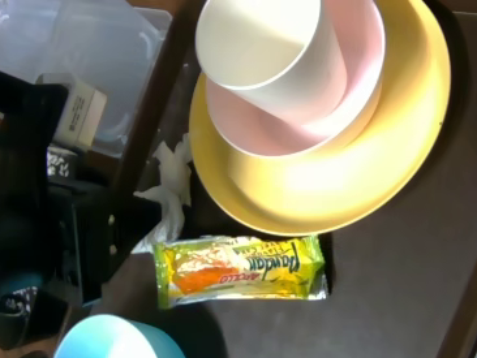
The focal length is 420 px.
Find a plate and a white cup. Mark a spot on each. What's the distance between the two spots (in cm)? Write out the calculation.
Plate: at (299, 195), depth ≈ 29.5 cm
White cup: at (266, 39), depth ≈ 23.1 cm
Gap across the image ≈ 8.4 cm
Depth gap = 29.5 − 23.1 = 6.4 cm
Distance = √(gap across the image² + depth gap²) = √(8.4² + 6.4²) = 10.6 cm
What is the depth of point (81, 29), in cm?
43.5
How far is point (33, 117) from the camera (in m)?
0.23
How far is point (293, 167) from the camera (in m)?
0.30
